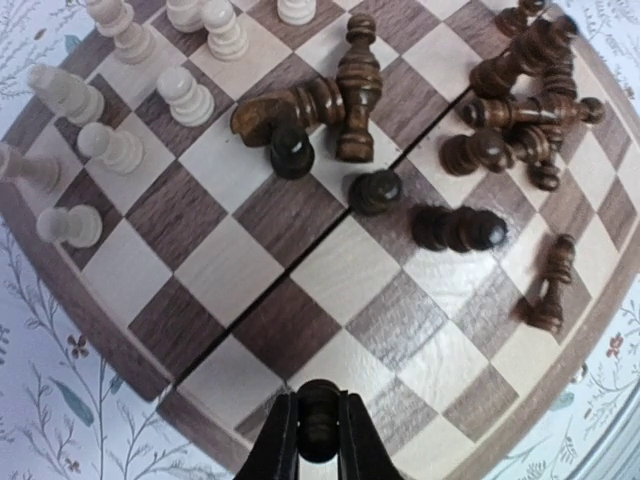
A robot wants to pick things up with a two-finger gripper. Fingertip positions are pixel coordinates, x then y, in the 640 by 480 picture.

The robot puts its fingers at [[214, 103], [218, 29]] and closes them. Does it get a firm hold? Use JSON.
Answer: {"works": false, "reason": "finger_hits_object"}

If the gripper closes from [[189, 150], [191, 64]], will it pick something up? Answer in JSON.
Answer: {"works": true}

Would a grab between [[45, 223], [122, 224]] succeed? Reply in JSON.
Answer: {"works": true}

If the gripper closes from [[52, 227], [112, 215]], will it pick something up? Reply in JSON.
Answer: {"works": true}

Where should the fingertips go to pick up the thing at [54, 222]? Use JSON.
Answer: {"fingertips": [[62, 258], [98, 196]]}

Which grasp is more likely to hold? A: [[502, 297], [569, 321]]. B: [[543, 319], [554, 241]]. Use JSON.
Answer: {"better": "A", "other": "too_narrow"}

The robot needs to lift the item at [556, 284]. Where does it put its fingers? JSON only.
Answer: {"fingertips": [[522, 268], [572, 291]]}

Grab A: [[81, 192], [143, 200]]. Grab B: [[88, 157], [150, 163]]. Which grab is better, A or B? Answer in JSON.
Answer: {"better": "B", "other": "slips"}

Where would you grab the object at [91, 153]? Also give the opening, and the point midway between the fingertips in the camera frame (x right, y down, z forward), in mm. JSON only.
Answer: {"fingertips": [[102, 196], [144, 107]], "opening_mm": 37, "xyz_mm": [-72, -31, 109]}

